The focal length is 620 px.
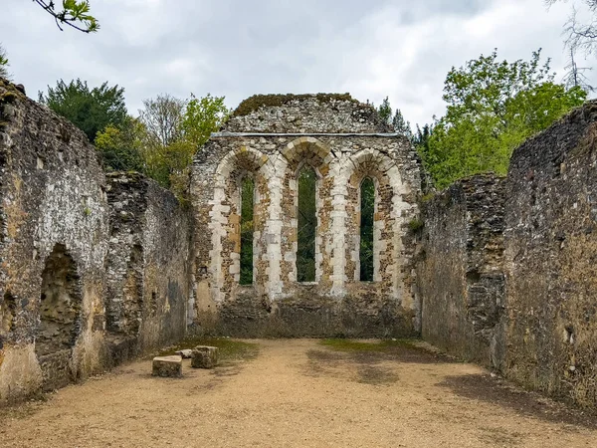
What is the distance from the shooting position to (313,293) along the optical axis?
1622 centimetres

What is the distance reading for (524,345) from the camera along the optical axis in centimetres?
834

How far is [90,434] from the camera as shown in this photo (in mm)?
5531

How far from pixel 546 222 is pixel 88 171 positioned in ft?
20.8

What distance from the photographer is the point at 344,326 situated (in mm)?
15953

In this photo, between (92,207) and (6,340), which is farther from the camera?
(92,207)

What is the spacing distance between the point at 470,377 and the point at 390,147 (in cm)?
863

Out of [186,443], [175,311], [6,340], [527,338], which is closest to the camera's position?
[186,443]

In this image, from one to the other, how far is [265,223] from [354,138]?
3.34 metres

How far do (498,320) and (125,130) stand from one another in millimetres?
20940

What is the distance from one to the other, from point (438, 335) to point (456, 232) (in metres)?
2.64

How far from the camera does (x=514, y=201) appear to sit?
355 inches

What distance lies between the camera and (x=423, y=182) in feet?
53.6

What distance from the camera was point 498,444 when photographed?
5.30 meters

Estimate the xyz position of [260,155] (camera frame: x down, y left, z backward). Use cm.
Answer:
(-183, 103, -1655)

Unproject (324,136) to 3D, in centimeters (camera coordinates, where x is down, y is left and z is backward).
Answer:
(-236, -72, -1672)

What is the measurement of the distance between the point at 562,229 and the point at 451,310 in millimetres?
5357

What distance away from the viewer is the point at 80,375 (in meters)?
8.37

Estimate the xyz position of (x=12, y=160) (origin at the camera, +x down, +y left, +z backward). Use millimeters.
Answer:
(-680, 3081, -6637)

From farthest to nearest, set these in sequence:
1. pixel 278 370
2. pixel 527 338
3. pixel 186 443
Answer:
pixel 278 370, pixel 527 338, pixel 186 443

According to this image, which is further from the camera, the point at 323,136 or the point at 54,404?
the point at 323,136

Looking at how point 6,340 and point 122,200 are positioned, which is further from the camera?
point 122,200

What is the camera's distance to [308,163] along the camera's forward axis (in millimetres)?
17078
